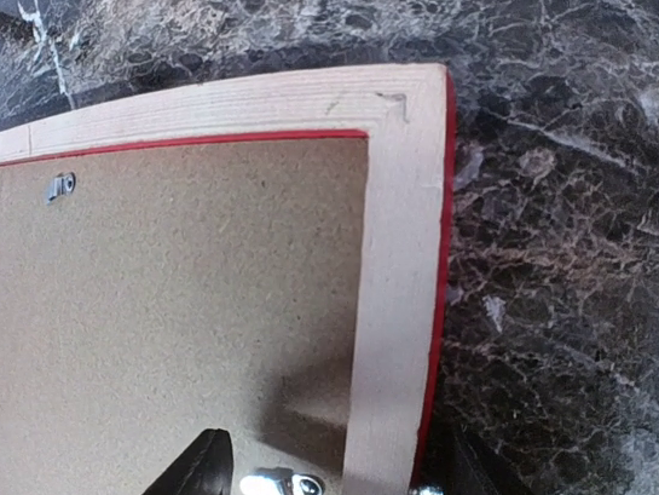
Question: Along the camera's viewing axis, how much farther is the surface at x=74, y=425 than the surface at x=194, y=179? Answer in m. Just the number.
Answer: 0.027

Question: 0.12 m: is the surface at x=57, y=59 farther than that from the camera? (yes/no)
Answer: Yes

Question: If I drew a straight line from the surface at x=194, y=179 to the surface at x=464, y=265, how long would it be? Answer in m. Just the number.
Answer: 0.077

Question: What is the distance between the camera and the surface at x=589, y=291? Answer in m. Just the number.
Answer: 0.084

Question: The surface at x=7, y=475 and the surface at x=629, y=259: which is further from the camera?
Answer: surface at x=7, y=475

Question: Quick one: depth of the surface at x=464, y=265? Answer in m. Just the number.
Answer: 0.095

